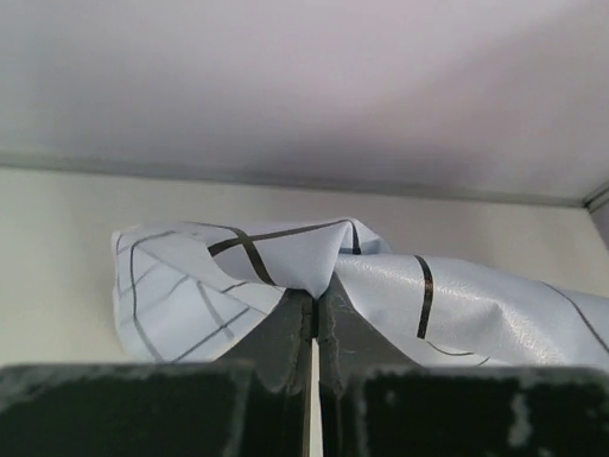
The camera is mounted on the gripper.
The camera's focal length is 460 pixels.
1. Need to know the nearer one: pixel x=391, y=189 or pixel x=252, y=55. Answer in a sentence.
It's pixel x=252, y=55.
2. Tell me the distance between the camera and pixel x=588, y=378. Tell me briefly.
Roughly 3.4 cm.
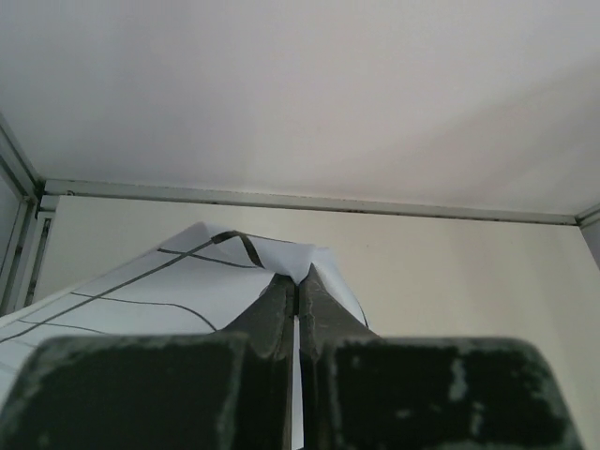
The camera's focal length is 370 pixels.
3. Need to know the nearer one: pixel x=538, y=19 or pixel x=421, y=219. Answer in a sentence.
It's pixel x=538, y=19.
4. Tell me the distance between the camera and pixel x=509, y=152. Tell me briefly.
Roughly 63.1 cm.
